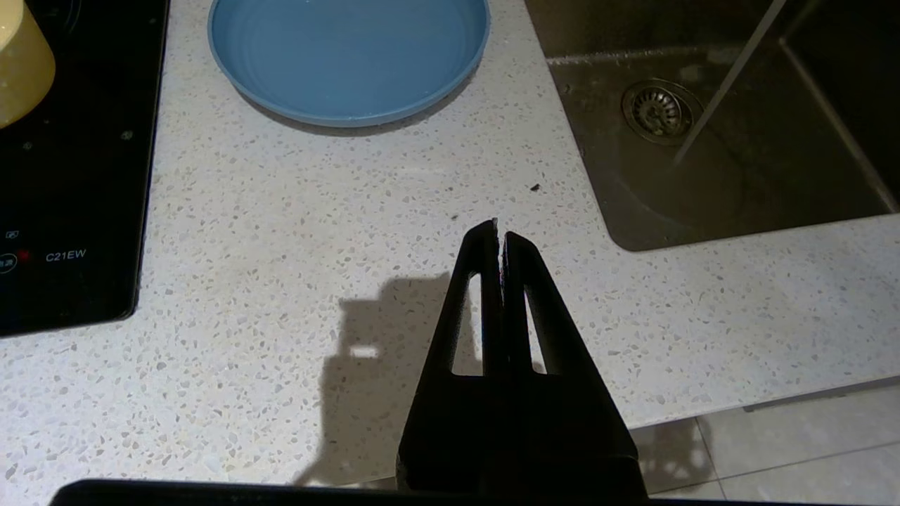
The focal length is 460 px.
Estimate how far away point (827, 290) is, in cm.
28.8
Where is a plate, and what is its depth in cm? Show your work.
Pixel: (347, 60)
Endpoints: (216, 64), (479, 64)
Apparent size = 479 - 216 = 263 px
Physical size: about 17.6 cm
Distance from the camera = focal length * physical size / apparent size = 460 * 17.6 / 263 = 30.8 cm
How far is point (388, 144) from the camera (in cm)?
31.5
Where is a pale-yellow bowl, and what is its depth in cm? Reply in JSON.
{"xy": [21, 66], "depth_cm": 29.0}
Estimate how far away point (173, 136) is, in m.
0.309
